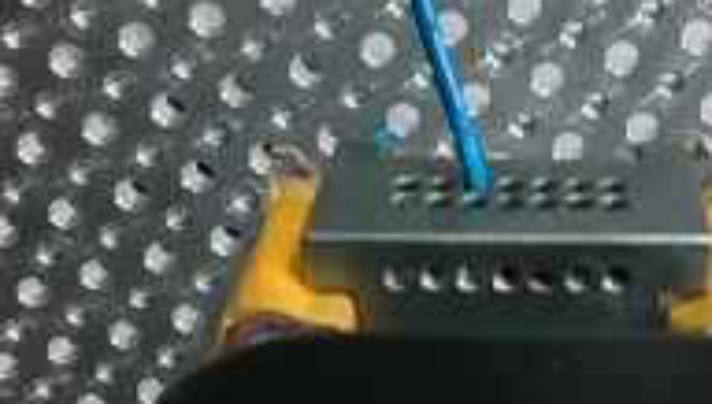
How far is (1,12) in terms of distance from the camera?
304 mm

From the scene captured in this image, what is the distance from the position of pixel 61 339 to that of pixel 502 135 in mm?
146

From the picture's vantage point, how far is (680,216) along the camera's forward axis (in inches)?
4.52

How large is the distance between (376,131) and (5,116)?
0.331 ft

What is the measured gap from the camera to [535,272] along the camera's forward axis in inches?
4.67

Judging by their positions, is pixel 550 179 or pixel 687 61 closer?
pixel 550 179

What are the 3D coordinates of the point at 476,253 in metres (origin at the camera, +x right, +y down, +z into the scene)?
(0.013, 0.006, 0.119)

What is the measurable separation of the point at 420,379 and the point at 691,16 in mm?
210

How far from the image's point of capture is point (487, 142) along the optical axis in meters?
0.294

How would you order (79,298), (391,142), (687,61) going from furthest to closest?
(79,298)
(391,142)
(687,61)

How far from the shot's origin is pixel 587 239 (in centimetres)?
11.5

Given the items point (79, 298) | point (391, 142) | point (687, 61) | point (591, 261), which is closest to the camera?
point (591, 261)

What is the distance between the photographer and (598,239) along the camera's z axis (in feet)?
0.377

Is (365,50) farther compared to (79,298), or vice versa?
(79,298)

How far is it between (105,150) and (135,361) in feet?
0.219

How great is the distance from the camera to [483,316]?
0.121 m

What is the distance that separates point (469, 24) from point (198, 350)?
12.8cm

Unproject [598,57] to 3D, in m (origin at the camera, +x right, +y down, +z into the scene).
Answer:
(0.062, -0.037, 0.278)

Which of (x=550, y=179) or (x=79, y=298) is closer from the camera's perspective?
(x=550, y=179)

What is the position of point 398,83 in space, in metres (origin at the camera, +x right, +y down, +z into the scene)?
(0.011, -0.031, 0.291)

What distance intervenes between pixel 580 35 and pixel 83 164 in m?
0.141

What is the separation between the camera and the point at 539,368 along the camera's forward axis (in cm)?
8.4

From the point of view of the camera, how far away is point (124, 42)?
0.301 metres
